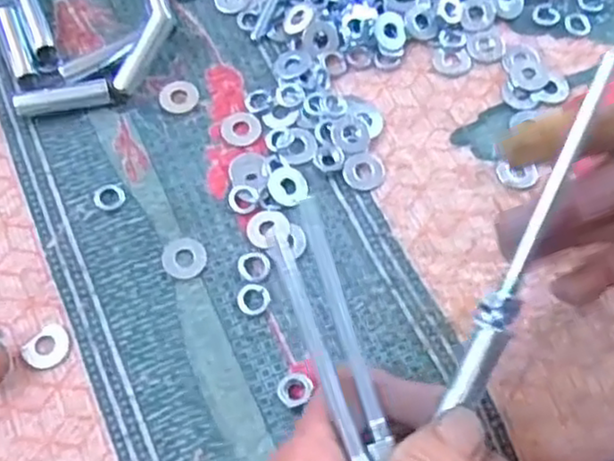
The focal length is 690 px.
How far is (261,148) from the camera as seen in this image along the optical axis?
1.056 ft

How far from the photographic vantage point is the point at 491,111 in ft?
1.094

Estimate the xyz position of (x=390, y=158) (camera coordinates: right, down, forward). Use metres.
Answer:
(0.039, -0.034, 0.322)

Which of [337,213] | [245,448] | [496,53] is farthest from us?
[496,53]

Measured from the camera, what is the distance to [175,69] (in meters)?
0.339

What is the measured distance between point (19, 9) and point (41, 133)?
6.7 centimetres

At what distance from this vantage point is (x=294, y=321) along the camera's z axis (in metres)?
0.292

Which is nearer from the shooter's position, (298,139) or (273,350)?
(273,350)

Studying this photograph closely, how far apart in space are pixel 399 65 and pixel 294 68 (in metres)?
0.052

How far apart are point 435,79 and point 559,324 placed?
13.2 centimetres

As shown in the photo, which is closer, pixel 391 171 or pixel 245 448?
pixel 245 448

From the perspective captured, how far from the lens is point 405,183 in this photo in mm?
317

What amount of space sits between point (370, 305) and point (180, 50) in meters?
0.158

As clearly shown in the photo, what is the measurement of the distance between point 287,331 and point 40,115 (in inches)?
6.01

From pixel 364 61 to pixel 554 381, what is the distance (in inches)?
6.78

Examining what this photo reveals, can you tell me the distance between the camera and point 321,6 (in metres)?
0.348

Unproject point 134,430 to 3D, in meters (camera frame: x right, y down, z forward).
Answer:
(-0.068, 0.078, 0.270)

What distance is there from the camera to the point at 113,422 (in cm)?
27.1

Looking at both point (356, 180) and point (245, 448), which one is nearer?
point (245, 448)

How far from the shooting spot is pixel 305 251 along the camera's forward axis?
0.993ft

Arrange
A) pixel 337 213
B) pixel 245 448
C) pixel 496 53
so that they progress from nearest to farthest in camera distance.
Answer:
1. pixel 245 448
2. pixel 337 213
3. pixel 496 53

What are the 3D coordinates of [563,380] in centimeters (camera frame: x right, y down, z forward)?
(10.3, 6.0, 27.8)

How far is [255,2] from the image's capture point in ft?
1.151
